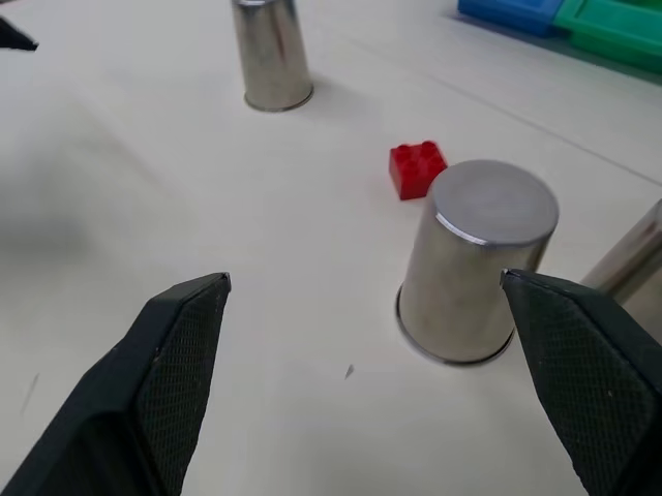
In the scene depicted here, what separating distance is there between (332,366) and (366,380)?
0.017 metres

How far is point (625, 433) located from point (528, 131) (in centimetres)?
27.4

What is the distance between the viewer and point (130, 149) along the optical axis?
30.6 cm

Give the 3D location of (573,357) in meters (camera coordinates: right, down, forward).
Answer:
(0.045, 0.020, 0.073)

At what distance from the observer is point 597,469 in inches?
2.61

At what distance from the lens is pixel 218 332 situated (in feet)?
0.310

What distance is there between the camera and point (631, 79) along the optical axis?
321mm

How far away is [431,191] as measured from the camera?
0.154m

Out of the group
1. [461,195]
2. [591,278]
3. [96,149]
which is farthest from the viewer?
[96,149]

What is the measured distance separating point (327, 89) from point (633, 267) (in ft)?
0.861

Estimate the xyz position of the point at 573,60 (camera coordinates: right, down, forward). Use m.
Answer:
(0.212, -0.161, 0.344)

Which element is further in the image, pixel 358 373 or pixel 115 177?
pixel 115 177

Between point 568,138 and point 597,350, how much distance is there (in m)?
0.267

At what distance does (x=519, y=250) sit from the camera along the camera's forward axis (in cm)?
13.9

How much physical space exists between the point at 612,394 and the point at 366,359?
13.8cm

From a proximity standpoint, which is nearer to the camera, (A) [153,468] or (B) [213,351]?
(A) [153,468]

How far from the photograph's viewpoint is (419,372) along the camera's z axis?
189 mm

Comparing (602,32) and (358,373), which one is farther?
(602,32)

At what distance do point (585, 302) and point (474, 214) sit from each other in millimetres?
75

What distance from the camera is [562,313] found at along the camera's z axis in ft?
0.254

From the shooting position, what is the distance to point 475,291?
155mm

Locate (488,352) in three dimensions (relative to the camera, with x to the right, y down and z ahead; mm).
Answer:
(74, 47, 184)

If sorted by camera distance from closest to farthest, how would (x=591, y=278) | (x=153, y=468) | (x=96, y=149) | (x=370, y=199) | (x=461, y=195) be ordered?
(x=153, y=468), (x=461, y=195), (x=591, y=278), (x=370, y=199), (x=96, y=149)
